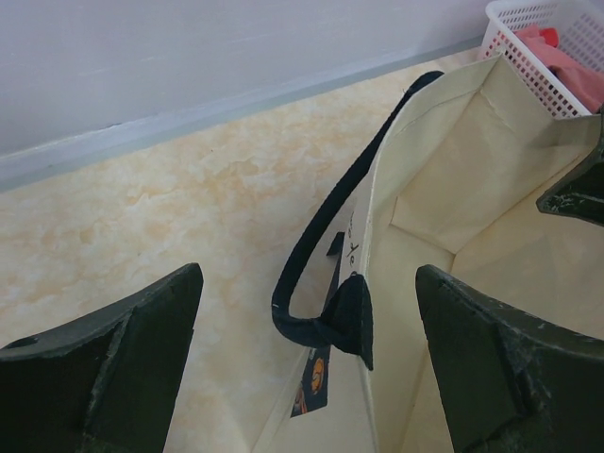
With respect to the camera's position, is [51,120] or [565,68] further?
[565,68]

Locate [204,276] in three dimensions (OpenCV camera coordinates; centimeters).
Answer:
(-11.2, 5.4, 40.1)

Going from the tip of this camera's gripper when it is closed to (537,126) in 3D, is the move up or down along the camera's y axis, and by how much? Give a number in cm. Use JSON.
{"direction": "up", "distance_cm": 10.0}

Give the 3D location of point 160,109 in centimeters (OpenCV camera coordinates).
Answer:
(-19.1, -15.4, 48.1)

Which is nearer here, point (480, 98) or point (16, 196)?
point (480, 98)

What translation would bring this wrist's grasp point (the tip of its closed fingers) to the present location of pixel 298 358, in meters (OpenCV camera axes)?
(-0.009, 0.116, 0.231)

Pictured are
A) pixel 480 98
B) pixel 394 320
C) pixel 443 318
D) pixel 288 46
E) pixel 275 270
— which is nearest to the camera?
pixel 443 318

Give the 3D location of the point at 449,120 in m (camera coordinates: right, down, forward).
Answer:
(0.118, -0.088, 0.302)

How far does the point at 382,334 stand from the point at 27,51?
44.0cm

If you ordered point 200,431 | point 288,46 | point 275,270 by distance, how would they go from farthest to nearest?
point 288,46
point 275,270
point 200,431

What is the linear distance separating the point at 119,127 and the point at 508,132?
438mm

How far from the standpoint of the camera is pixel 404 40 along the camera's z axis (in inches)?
25.01

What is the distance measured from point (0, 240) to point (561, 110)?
732 millimetres

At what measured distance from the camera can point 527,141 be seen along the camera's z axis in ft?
1.000

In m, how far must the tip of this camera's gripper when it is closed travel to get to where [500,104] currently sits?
0.245

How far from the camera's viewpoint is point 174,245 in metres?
0.412

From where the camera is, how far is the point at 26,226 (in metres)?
0.391

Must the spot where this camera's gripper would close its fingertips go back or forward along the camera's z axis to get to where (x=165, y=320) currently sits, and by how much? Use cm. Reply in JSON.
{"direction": "back", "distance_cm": 3.6}

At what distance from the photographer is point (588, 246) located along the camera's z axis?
0.267 meters

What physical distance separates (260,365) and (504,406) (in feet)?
1.046

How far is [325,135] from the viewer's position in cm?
53.0

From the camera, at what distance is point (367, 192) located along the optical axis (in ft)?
0.618

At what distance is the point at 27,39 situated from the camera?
335 mm

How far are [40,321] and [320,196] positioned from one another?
0.330 metres

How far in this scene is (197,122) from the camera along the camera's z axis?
500 millimetres

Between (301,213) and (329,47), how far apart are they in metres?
0.274

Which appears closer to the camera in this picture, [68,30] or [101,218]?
[68,30]
